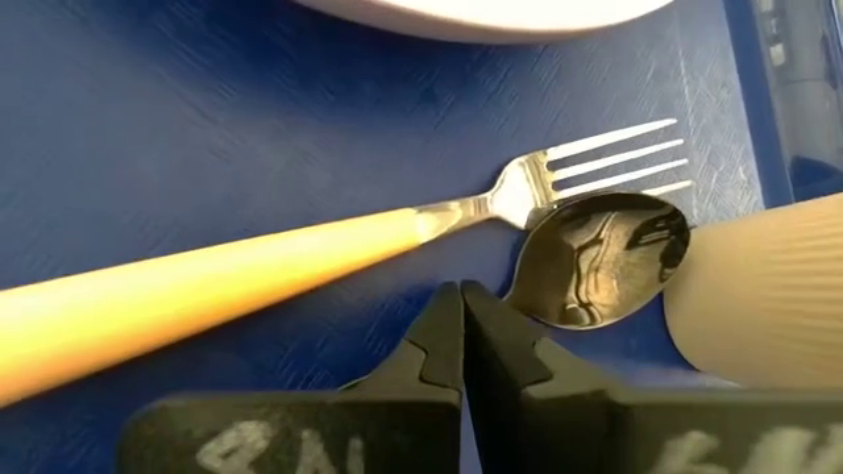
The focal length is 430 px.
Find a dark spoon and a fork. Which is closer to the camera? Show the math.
Dark spoon: pixel (599, 257), depth ≈ 12.7 cm
Fork: pixel (264, 269), depth ≈ 8.6 cm
Depths: 8.6 < 12.7
Answer: fork
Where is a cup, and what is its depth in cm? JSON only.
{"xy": [763, 285], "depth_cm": 11.9}
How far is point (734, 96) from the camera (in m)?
0.177
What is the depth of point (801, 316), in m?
0.109
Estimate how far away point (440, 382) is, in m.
0.061
